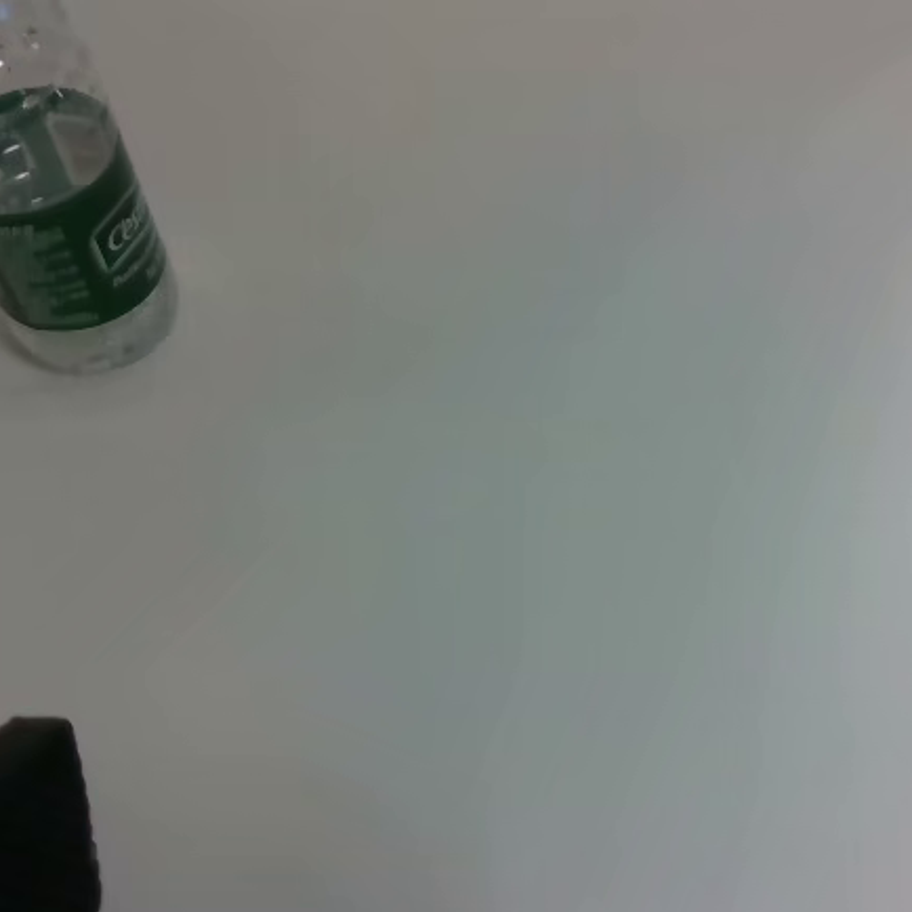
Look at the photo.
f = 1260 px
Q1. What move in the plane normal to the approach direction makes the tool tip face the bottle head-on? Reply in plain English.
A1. It needs 0.165 m left and 0.042 m up.

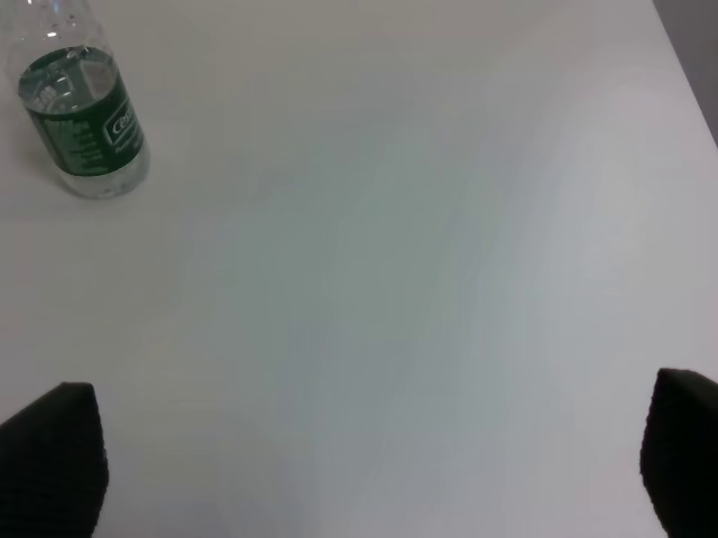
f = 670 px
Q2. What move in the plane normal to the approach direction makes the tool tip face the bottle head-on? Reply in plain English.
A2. It needs 0.164 m left and 0.036 m up.

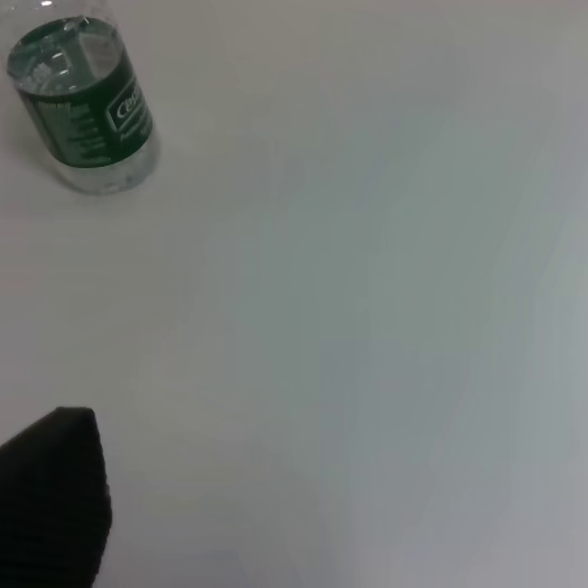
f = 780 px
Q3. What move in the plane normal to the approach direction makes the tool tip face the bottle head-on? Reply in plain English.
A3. It needs 0.164 m left and 0.032 m up.

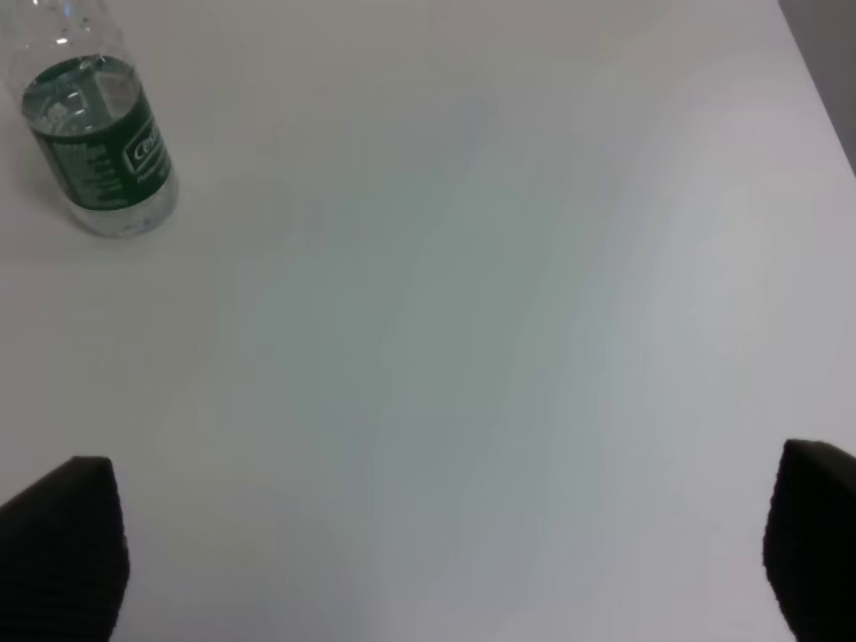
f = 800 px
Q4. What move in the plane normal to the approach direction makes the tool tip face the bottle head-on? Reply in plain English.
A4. It needs 0.165 m left and 0.037 m up.

